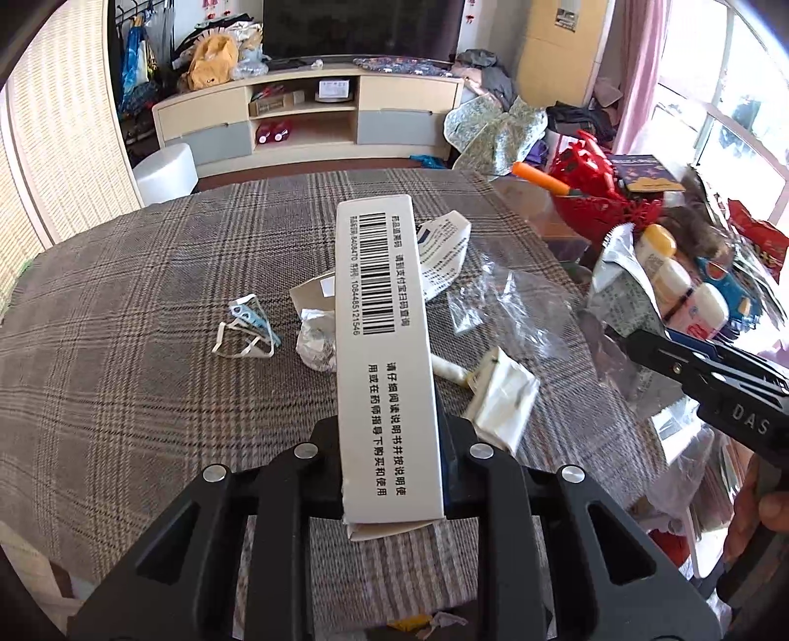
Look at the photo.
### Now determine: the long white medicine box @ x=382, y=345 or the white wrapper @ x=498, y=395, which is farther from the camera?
white wrapper

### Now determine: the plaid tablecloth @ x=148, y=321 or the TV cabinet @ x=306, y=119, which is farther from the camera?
TV cabinet

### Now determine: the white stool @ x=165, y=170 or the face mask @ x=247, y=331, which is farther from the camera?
white stool

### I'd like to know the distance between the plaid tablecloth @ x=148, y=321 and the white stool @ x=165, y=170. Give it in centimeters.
103.5

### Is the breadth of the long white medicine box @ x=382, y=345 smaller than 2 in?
Yes

